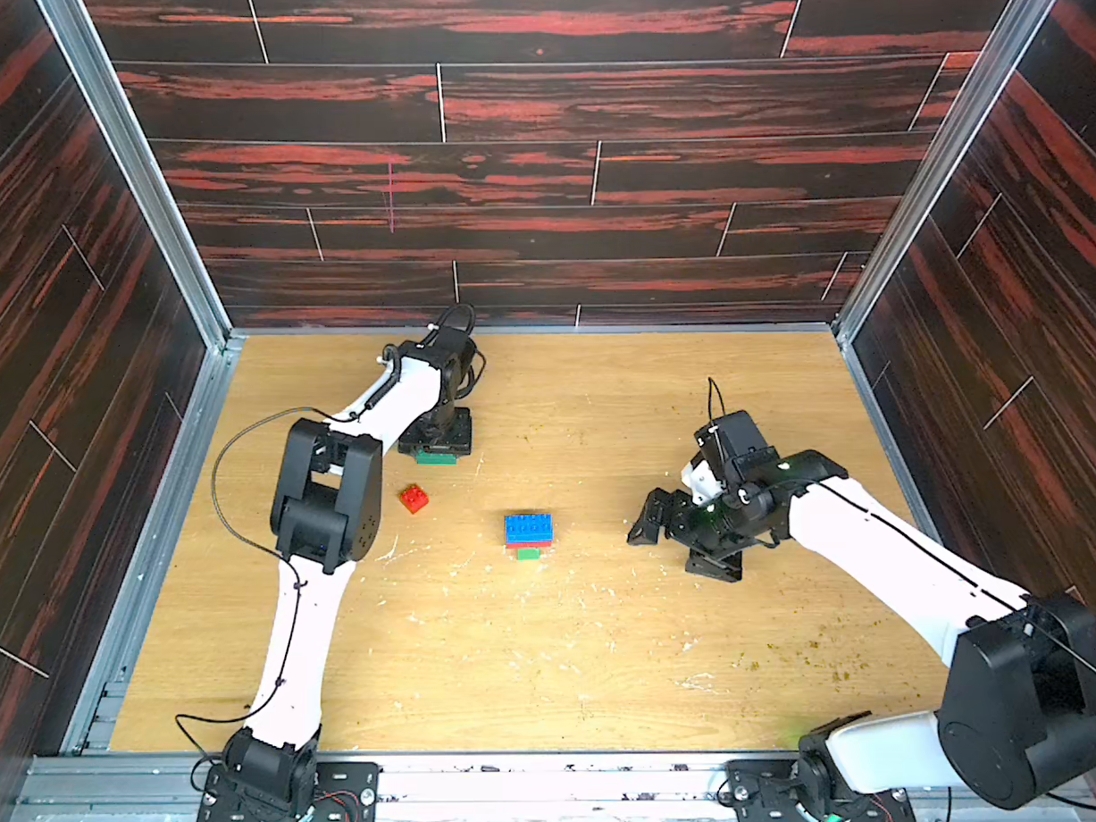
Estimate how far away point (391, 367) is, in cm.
77.2
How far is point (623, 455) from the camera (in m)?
1.063
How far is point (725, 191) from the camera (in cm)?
101.5
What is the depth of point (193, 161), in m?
0.983
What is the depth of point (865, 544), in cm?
53.2
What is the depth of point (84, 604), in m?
0.876
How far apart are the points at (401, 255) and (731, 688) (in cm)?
80.7
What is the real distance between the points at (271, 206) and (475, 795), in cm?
88.3
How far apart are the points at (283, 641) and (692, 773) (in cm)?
51.4
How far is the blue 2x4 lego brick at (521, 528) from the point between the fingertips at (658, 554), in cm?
18.3
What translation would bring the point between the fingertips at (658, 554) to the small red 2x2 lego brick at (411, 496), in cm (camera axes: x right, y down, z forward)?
-34.0, -5.4, 13.5
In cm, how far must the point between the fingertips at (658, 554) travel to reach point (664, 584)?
9.3
